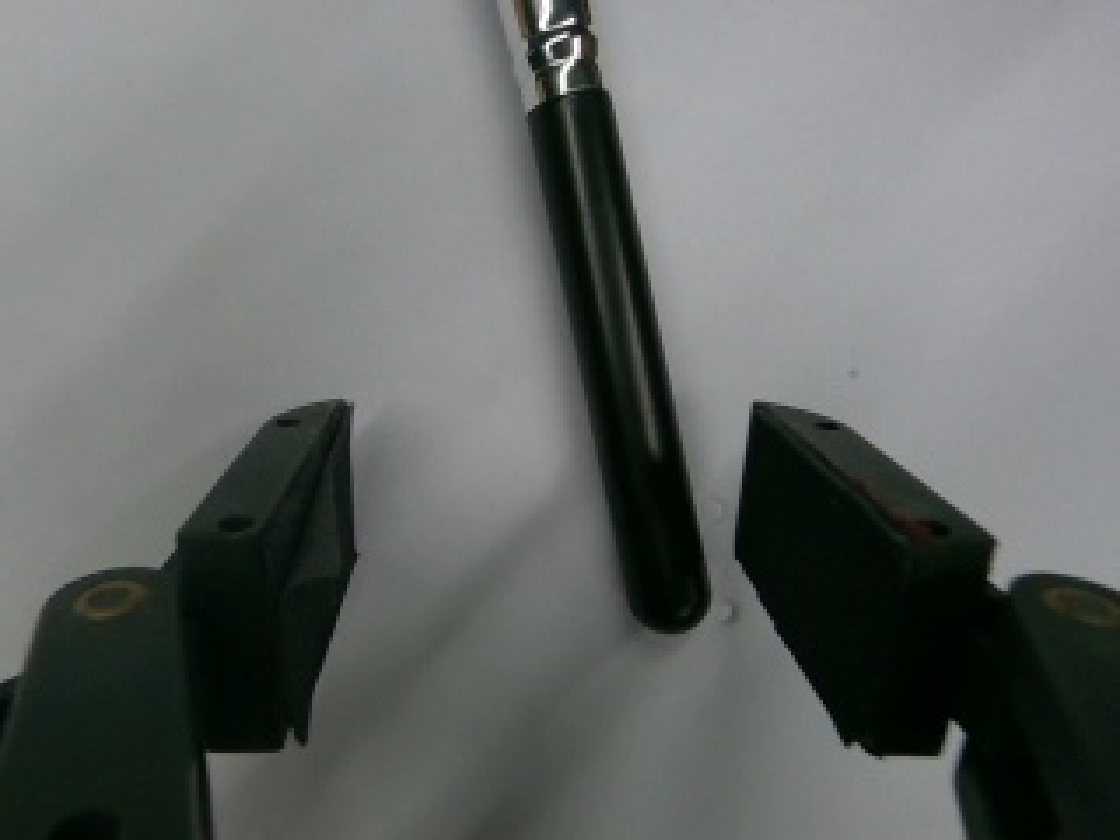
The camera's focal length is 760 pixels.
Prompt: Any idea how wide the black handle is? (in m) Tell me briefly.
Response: 0.011 meters, roughly.

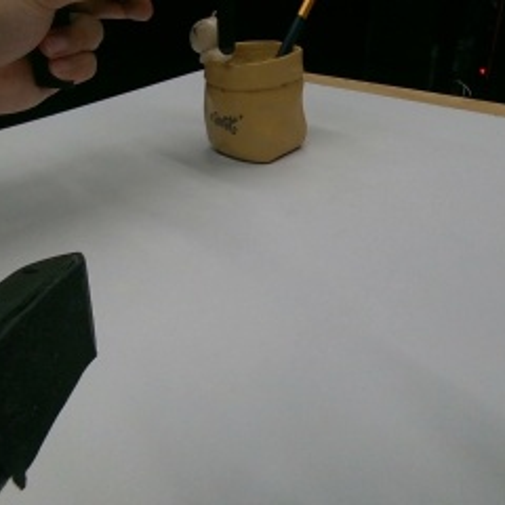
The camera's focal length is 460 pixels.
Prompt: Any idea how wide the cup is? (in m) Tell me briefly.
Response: 0.076 meters, roughly.

